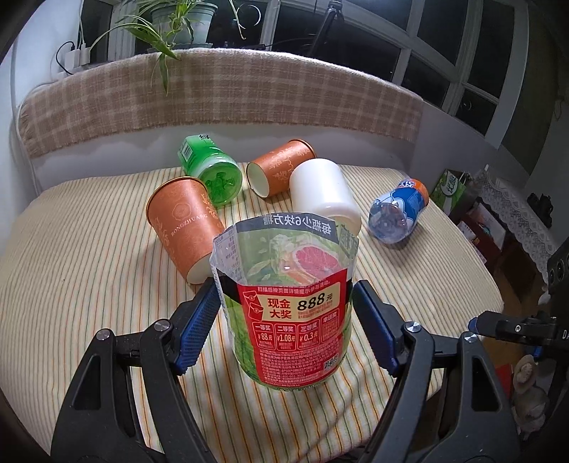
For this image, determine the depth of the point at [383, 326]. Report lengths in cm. 7.4 cm.
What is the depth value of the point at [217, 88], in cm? 29.6 cm.
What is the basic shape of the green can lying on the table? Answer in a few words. A cylinder
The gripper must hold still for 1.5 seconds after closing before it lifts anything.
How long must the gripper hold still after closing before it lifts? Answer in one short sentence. It must hold still for 1.5 seconds.
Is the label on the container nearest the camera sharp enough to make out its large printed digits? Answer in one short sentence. Yes, the large digits on the label are clear enough to read.
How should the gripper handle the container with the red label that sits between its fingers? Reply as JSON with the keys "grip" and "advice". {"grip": "gentle, from both sides", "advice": "Close the fingers evenly and lift slowly so the container is not crushed or tipped."}
